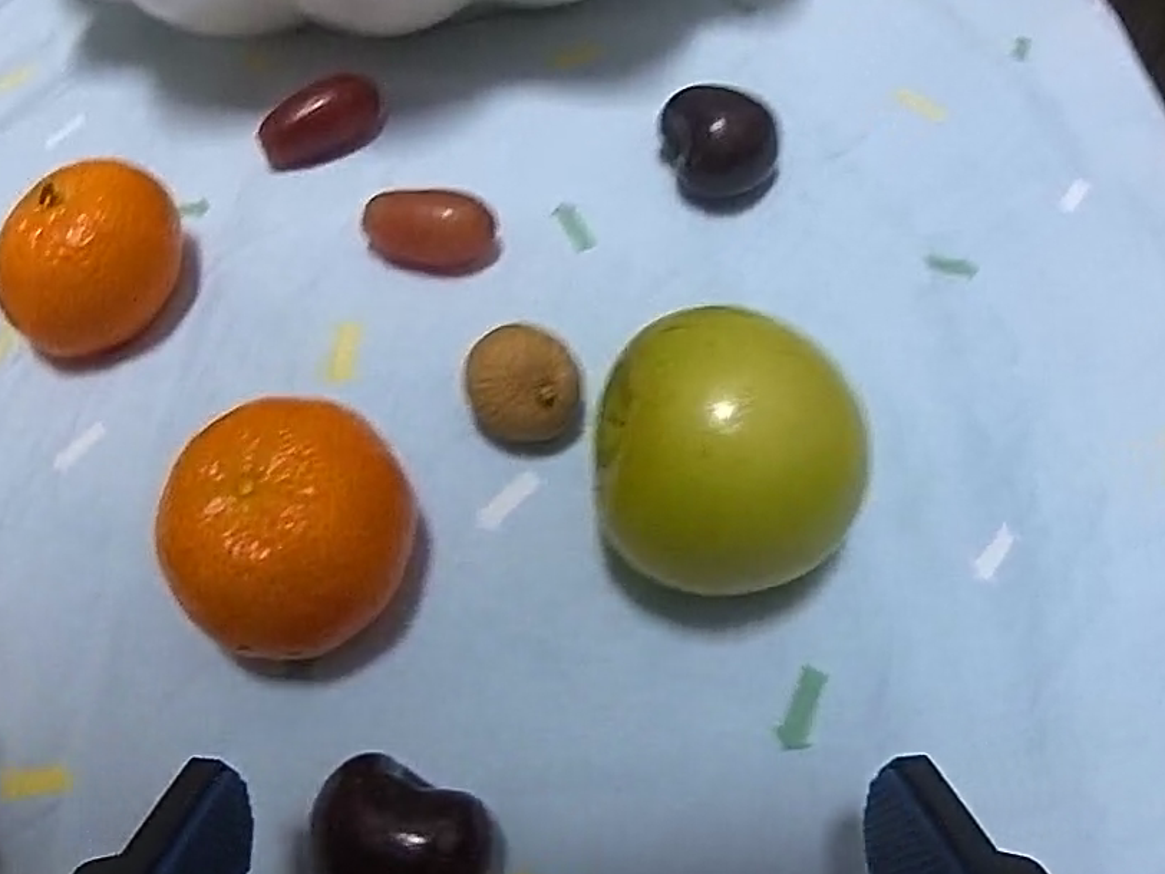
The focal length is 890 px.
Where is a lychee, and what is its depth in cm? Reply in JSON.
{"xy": [525, 383], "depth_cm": 16.3}
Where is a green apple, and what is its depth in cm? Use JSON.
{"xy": [732, 448], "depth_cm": 13.1}
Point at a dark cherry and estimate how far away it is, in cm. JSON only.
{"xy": [402, 840], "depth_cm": 12.6}
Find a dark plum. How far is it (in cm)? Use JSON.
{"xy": [718, 144], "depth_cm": 18.7}
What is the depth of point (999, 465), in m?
0.170
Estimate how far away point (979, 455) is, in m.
0.171
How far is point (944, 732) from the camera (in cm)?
14.8
